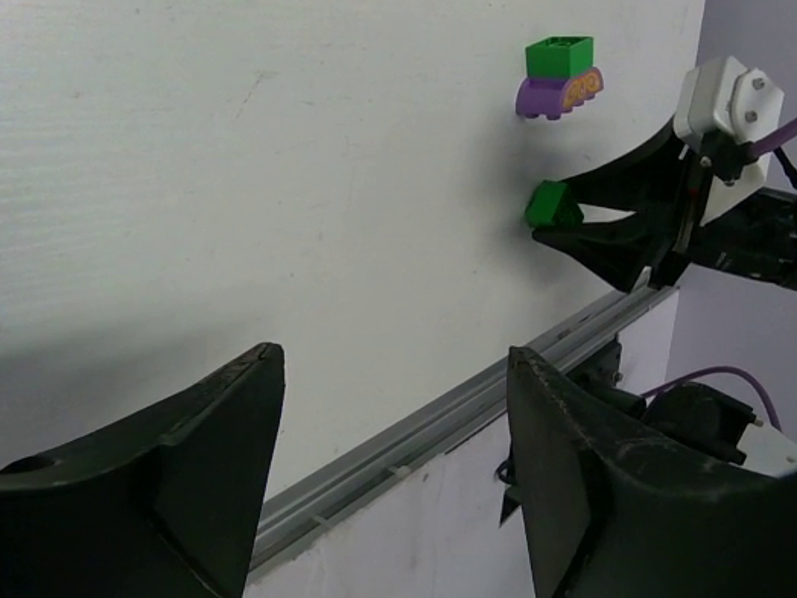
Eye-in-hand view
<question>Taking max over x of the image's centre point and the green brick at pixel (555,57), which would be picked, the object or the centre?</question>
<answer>the object</answer>
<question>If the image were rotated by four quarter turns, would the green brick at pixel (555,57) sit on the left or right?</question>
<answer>right</answer>
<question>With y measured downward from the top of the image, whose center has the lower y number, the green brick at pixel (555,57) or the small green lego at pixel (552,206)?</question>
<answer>the green brick</answer>
